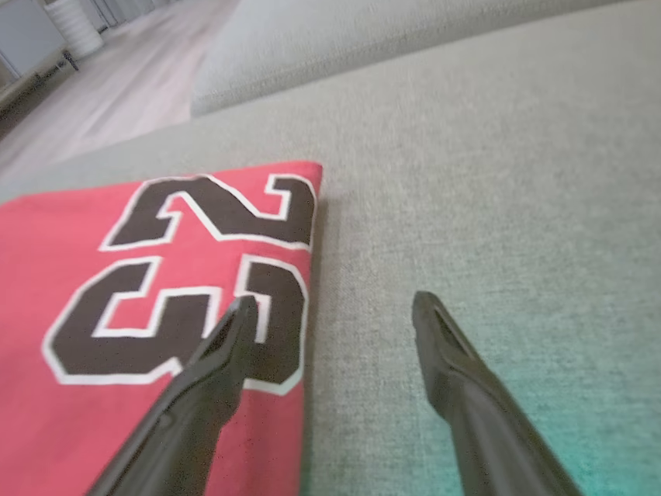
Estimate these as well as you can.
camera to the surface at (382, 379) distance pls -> roughly 10.9cm
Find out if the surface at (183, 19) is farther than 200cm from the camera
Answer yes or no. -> yes
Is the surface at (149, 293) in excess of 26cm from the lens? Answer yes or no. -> no
